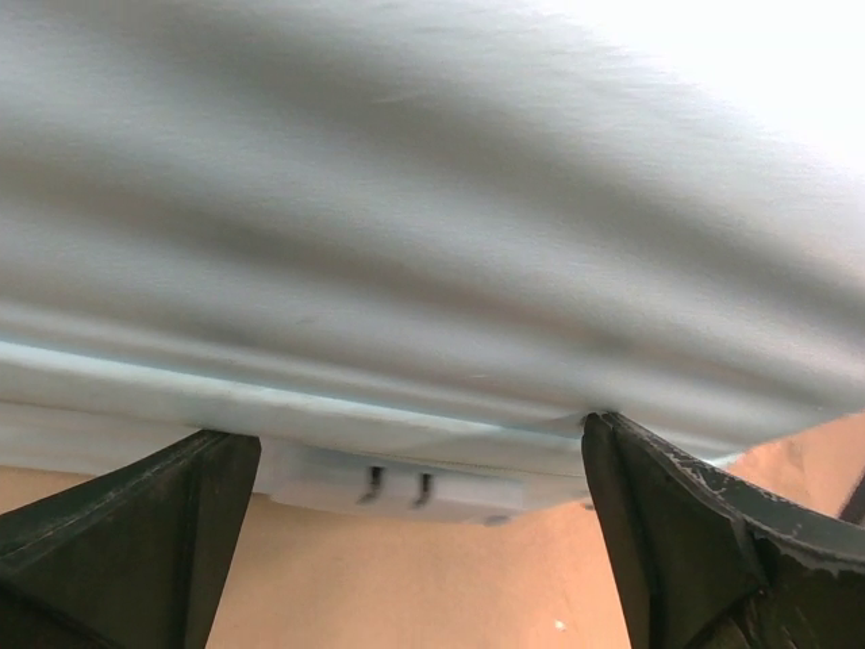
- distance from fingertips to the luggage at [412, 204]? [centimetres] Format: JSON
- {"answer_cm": 8}
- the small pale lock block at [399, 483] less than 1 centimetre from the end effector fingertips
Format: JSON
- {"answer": false}
